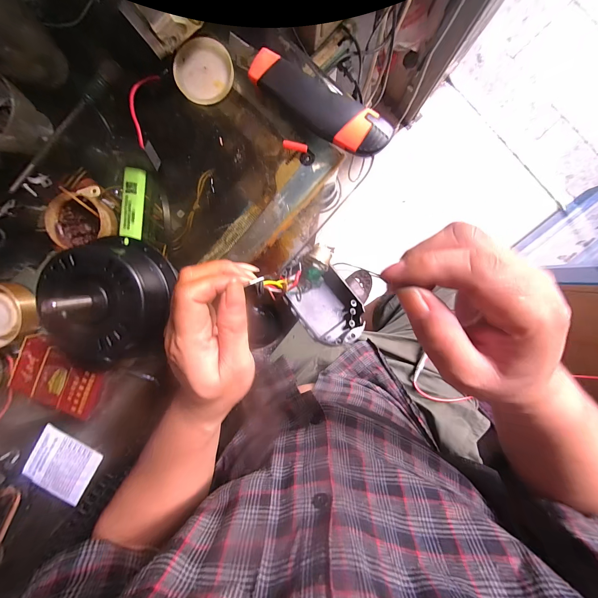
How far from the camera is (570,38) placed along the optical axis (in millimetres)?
1216

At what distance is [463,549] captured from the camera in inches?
8.55

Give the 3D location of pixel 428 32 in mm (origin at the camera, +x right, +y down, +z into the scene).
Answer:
(365, -747, 771)

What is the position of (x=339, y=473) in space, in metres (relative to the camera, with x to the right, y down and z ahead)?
(0.039, 0.169, 0.266)

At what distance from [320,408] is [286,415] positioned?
0.050 metres

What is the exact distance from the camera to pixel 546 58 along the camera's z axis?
1.202 metres

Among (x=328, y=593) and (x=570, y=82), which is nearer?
(x=328, y=593)

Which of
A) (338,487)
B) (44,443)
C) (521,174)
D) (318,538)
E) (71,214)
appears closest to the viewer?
(318,538)

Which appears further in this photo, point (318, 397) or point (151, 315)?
point (318, 397)

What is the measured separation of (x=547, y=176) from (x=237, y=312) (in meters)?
1.649

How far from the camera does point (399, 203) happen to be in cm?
106.9

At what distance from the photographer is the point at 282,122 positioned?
0.272 meters

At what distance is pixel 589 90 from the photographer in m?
1.218

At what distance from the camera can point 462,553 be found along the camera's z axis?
215 mm

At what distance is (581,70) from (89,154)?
76.52 inches

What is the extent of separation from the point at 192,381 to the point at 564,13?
6.824 feet

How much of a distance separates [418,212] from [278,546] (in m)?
1.103

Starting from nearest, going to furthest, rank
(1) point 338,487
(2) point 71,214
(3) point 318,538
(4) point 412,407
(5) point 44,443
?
(3) point 318,538 → (1) point 338,487 → (2) point 71,214 → (5) point 44,443 → (4) point 412,407

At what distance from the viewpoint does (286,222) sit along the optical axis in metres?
0.280

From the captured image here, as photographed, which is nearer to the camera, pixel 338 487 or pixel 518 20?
pixel 338 487

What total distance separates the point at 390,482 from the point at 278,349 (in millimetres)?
359

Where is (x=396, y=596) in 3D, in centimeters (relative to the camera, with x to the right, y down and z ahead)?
(6.6, 19.9, 18.4)

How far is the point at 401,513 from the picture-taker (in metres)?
0.240
